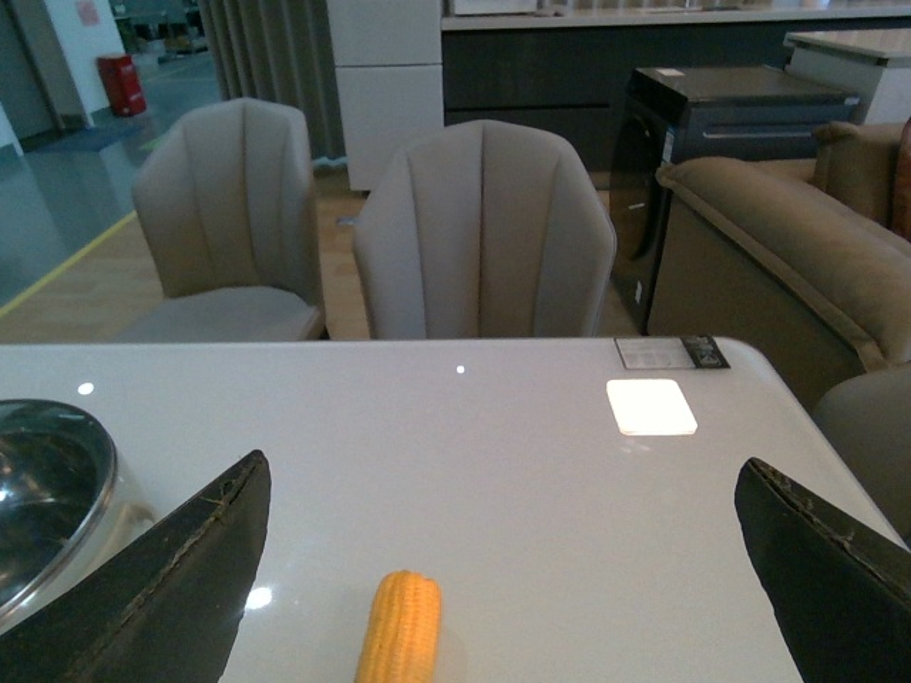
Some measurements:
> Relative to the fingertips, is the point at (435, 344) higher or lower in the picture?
Higher
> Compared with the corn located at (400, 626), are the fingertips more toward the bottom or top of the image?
Top
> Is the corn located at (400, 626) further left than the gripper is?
Yes
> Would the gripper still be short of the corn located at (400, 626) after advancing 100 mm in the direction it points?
Yes
